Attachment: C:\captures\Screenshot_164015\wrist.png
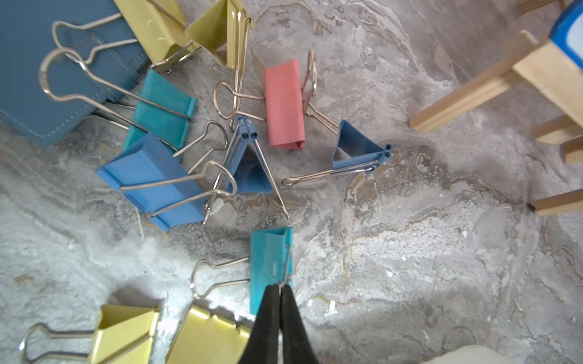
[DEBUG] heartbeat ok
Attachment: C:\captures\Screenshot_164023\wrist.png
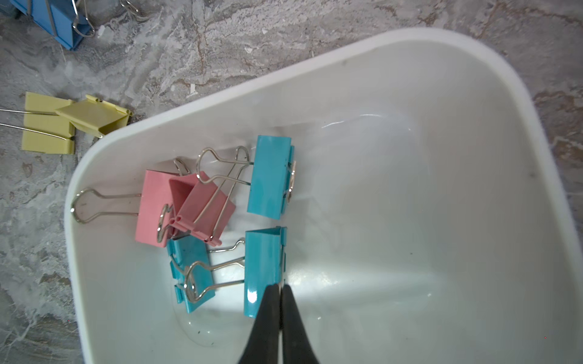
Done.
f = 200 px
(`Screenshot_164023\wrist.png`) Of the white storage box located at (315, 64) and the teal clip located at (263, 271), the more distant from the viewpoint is the teal clip.
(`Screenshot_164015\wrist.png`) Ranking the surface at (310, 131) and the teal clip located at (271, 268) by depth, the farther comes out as the surface at (310, 131).
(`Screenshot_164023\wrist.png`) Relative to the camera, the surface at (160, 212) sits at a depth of 14.7 cm.
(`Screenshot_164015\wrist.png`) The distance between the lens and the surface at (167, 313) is 13.7 cm.
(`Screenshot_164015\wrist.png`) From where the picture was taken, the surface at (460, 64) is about 21.1 cm away.
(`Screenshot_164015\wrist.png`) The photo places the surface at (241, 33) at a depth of 11.9 cm.
